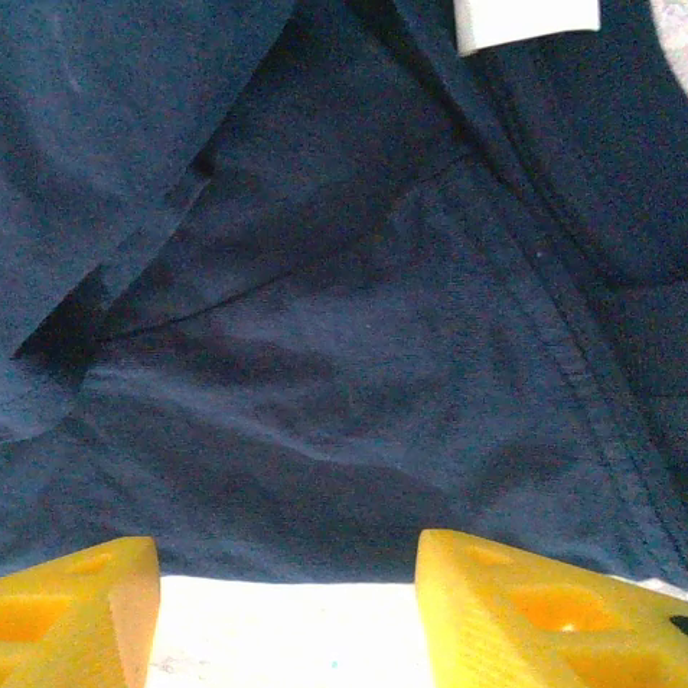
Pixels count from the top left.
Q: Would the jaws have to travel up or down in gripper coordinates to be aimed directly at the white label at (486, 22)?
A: up
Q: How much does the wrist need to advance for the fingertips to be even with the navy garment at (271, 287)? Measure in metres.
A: about 0.071 m
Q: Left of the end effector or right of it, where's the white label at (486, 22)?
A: right
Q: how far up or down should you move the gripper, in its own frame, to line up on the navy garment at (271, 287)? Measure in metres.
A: 0.023 m up
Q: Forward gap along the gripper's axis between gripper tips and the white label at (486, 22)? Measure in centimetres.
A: about 5.5 cm
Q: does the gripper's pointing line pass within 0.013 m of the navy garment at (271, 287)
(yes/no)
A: no
